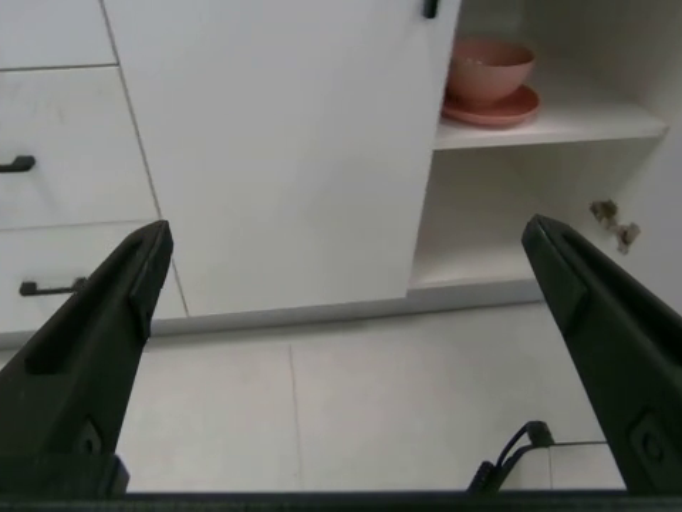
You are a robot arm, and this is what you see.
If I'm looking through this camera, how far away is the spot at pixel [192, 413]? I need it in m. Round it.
0.78 m.

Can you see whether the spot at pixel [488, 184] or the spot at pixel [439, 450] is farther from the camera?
The spot at pixel [488, 184].

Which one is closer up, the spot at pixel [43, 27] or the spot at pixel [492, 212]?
The spot at pixel [43, 27].

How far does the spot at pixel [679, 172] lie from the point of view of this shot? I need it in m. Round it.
0.73 m.

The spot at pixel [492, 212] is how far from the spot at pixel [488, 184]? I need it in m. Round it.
0.09 m.

